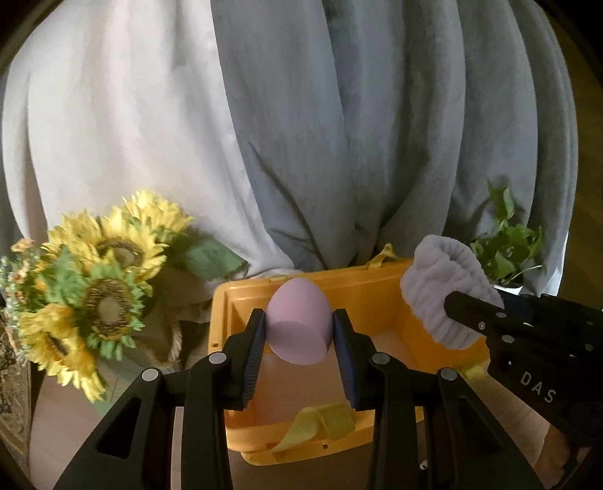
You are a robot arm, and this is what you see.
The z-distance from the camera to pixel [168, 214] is 21.2 centimetres.
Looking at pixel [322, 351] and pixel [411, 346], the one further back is pixel [411, 346].
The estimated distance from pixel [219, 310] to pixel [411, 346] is 29.0 centimetres.
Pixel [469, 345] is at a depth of 12.4 centimetres.
